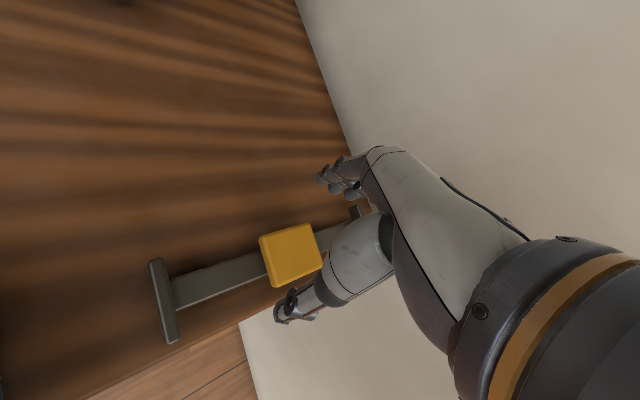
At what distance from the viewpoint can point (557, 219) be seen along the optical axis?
0.208 meters

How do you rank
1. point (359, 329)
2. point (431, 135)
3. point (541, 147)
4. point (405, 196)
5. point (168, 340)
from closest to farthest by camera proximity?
point (405, 196) → point (168, 340) → point (541, 147) → point (431, 135) → point (359, 329)

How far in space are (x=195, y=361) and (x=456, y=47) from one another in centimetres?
123.9

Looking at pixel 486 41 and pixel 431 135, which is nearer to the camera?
pixel 486 41

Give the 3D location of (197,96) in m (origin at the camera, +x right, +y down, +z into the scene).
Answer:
(-0.135, -0.114, 0.259)

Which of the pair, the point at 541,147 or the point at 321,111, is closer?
the point at 541,147

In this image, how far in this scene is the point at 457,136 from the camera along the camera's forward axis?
258 mm

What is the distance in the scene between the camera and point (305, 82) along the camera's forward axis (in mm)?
369

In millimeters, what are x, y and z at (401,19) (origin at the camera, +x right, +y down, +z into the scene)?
(98, -218, 283)

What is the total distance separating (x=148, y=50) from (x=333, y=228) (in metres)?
0.278

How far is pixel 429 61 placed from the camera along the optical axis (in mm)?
267

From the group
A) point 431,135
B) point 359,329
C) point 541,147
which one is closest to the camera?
point 541,147

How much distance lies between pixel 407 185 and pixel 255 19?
0.386m

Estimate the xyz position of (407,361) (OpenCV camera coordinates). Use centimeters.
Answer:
(13.5, 24.9, 36.2)

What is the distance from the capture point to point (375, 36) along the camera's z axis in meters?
0.313

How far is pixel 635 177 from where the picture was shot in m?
0.173

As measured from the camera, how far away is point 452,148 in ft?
0.866

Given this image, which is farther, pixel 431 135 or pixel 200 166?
pixel 431 135

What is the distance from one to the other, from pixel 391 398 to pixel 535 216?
381 mm

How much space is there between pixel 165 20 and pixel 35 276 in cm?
27.7

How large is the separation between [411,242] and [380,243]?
0.018 m

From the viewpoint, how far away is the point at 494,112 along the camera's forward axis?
23.0cm

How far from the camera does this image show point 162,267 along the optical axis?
16.7 centimetres
